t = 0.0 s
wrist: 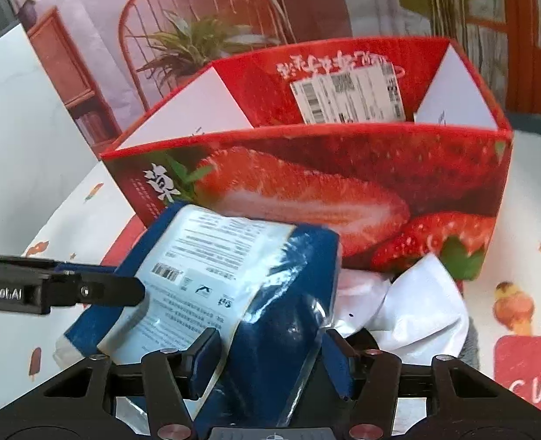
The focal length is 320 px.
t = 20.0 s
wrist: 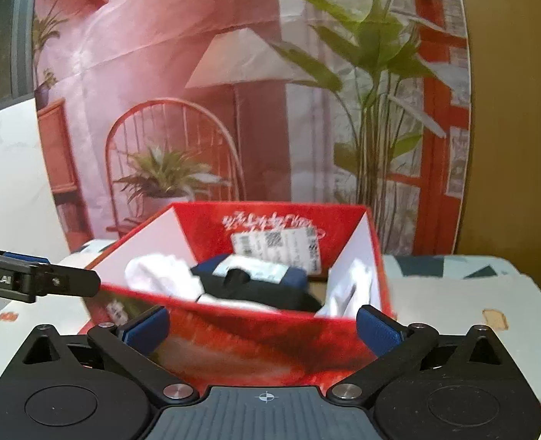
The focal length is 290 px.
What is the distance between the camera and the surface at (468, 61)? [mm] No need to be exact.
433mm.
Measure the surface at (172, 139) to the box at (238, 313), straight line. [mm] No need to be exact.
573mm.
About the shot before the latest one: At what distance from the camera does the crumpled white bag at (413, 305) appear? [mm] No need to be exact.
174mm.
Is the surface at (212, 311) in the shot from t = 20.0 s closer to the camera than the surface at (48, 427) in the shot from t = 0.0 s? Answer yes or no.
No.
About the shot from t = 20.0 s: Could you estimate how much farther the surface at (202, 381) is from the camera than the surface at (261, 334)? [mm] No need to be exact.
48mm.
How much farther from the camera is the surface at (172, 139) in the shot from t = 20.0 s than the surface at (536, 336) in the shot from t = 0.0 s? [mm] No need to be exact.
494mm.
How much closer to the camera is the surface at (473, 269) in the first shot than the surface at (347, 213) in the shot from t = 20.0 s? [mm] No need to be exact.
184mm.
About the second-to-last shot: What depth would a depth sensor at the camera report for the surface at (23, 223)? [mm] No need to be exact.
1027mm.
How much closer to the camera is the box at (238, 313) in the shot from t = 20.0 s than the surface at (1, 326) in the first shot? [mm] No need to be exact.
139mm.
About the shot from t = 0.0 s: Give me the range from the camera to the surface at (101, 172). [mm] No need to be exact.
595mm.
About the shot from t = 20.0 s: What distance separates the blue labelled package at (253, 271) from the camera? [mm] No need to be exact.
396mm.
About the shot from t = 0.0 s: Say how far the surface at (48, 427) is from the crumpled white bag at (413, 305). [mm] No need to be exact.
183mm.
